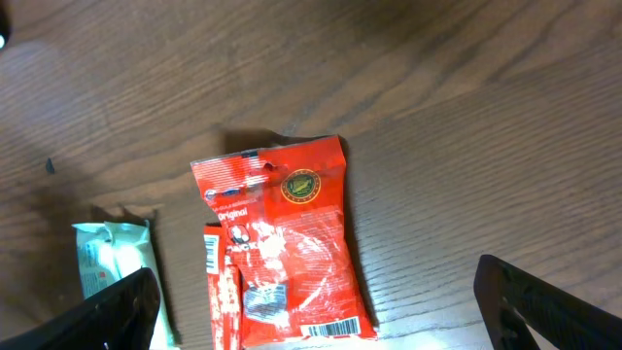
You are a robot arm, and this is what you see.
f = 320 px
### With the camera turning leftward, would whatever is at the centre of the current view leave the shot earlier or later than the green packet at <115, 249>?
Earlier.

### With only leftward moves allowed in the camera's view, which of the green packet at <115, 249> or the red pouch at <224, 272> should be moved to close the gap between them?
The red pouch.

